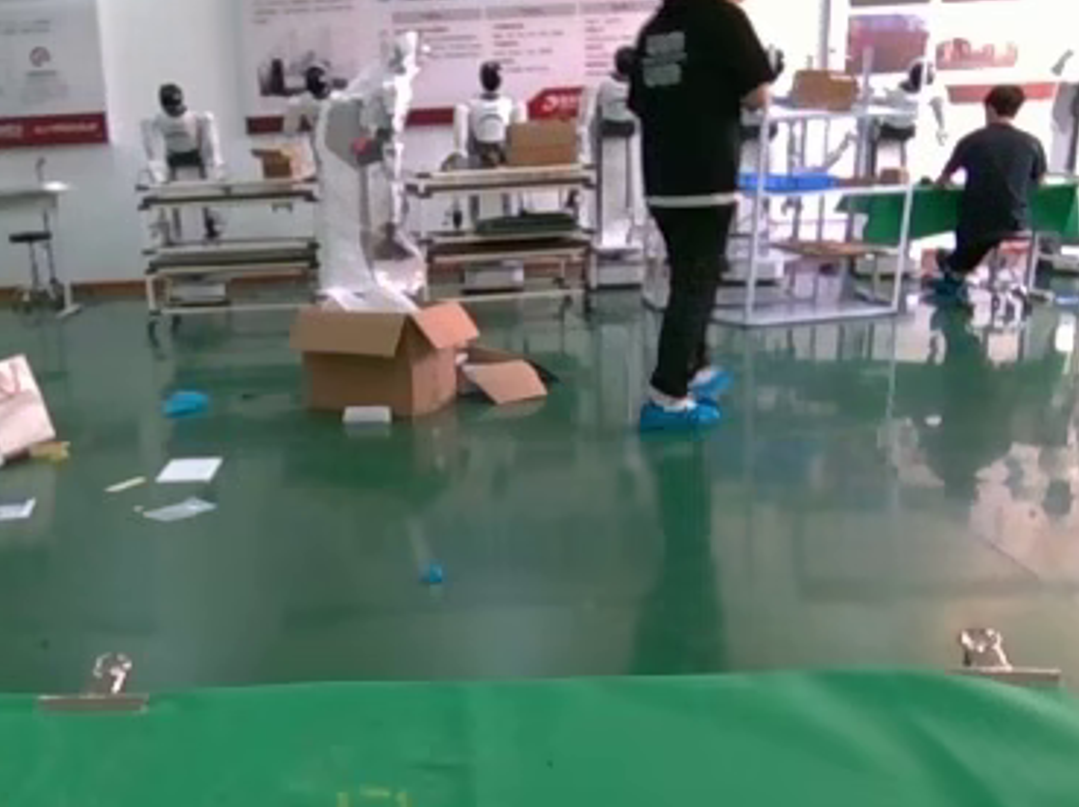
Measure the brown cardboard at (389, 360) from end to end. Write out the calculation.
True size: about 58.2 cm
Endpoints: (305, 362), (455, 359)
Size in pixels = sqrt((455 - 305)^2 + (362 - 359)^2) = 150 px
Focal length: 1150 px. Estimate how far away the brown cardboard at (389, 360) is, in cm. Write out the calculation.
Distance from the camera = focal length * true size / size in pixels = 1150 * 58.2 / 150 = 446.2 cm
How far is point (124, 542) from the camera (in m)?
3.45
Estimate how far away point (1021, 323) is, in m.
6.12
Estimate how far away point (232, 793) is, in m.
0.65
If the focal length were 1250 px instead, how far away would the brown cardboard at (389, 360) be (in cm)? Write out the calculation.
Distance from the camera = focal length * true size / size in pixels = 1250 * 58.2 / 150 = 485.0 cm
